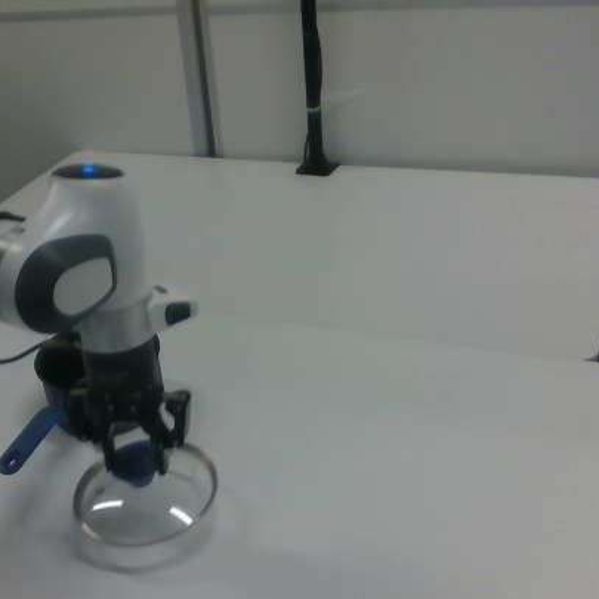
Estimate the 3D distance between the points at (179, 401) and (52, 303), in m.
0.215
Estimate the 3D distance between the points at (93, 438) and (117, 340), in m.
0.160
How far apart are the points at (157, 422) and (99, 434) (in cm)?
6.6
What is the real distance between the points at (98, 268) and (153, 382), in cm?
17.5
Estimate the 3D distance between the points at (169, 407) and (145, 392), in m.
0.031
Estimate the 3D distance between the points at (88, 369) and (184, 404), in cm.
10.7
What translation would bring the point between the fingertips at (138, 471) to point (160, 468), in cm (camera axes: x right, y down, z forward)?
2.6, -0.6, -2.4
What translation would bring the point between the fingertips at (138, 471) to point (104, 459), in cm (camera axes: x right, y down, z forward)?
-3.8, -1.4, -0.5
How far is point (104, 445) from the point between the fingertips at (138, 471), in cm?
5.2
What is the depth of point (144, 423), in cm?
95.9
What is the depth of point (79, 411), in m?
0.981
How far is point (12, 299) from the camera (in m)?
0.775
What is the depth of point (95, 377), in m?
0.923
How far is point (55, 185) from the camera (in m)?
0.816
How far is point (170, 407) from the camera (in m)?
0.955
